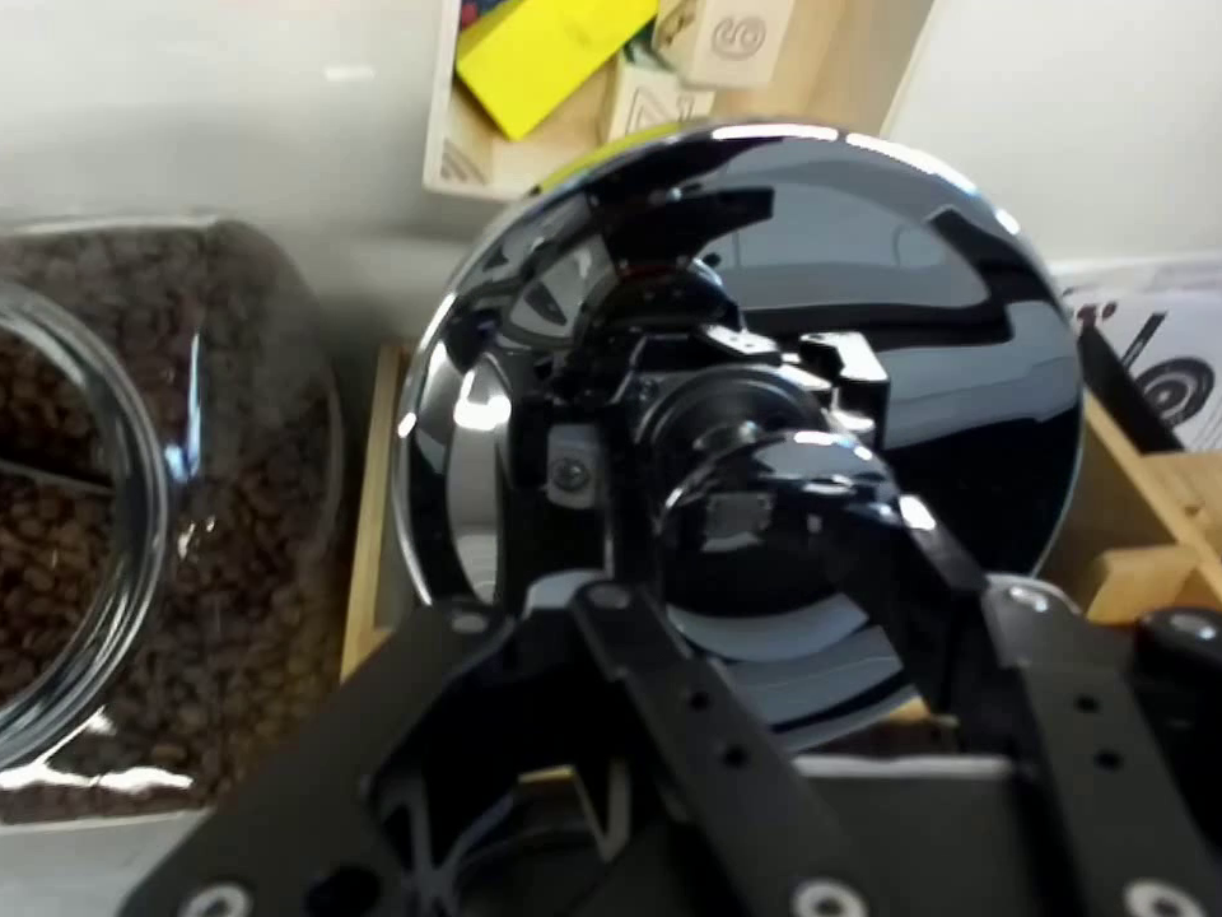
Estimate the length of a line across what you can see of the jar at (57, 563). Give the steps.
True size ≈ 17.3 cm
Endpoints: (57, 222), (57, 819)
Size in pixels = 819 - 222 = 597 px
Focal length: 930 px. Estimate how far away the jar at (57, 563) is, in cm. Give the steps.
Depth = focal length * true size / size in pixels = 930 * 17.3 / 597 = 26.9 cm
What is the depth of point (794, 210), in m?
0.157
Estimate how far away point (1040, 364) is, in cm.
17.6
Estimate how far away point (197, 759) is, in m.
0.267
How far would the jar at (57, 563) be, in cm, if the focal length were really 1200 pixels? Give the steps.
Depth = focal length * true size / size in pixels = 1200 * 17.3 / 597 = 34.8 cm
